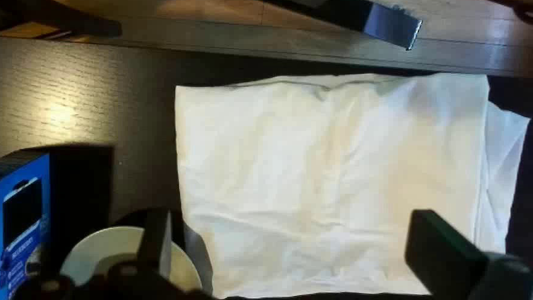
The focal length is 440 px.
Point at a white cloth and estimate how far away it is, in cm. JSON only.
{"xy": [331, 188], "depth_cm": 49.5}
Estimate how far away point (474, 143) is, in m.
0.47
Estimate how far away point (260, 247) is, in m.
0.52
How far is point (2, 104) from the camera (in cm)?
51.1
